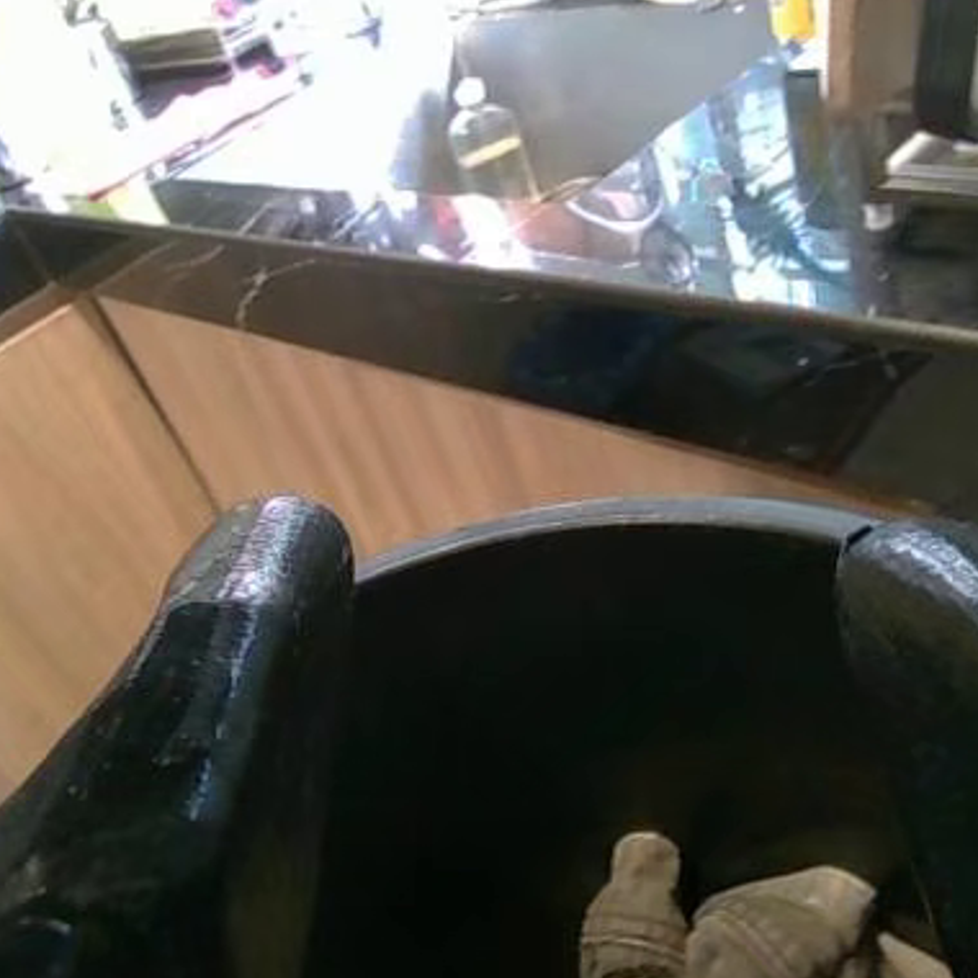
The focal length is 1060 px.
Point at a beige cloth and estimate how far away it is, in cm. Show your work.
Position in the image: (732, 966)
Opposite edges: (580, 950), (922, 950)
Apparent size = 922 - 580 = 342 px
True size ~ 10.1 cm
Distance from the camera = focal length * true size / apparent size = 1060 * 10.1 / 342 = 31.3 cm
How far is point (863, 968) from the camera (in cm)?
30.0
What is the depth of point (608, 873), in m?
0.35
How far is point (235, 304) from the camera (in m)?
0.92
